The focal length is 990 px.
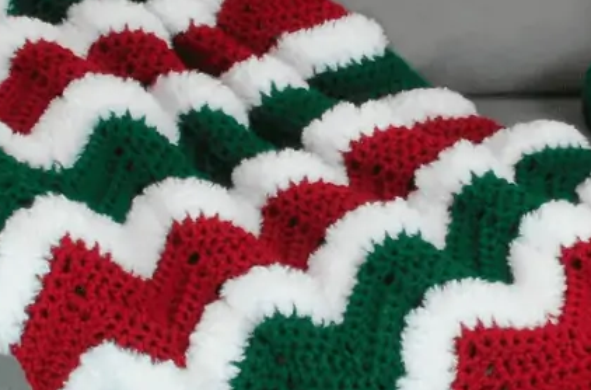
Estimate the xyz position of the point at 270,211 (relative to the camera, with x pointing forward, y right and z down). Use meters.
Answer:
(1.07, -0.03, 0.02)

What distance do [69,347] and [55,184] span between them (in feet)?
0.63

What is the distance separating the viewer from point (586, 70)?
53.2 inches

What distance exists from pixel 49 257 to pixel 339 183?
12.6 inches

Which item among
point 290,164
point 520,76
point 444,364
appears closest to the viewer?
point 444,364

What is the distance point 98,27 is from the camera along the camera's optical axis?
48.5 inches

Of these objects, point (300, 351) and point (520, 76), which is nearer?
point (300, 351)

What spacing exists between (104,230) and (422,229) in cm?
33

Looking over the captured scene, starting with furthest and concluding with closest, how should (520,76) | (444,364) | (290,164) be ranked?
(520,76) > (290,164) > (444,364)

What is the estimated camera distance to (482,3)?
1.35 meters

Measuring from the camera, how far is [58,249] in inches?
38.4

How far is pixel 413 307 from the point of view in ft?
3.14

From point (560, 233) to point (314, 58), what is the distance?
0.41 meters

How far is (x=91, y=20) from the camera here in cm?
124

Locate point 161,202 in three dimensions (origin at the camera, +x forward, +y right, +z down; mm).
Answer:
(1047, -140, 8)

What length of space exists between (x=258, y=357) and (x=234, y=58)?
1.52 feet

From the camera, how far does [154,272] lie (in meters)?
1.01

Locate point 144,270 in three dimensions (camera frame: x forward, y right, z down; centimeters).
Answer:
(101, -15, 8)

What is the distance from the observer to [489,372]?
931mm

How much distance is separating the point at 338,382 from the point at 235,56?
499mm

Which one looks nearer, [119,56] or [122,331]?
[122,331]

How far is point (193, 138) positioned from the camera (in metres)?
1.17

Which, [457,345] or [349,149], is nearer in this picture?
[457,345]
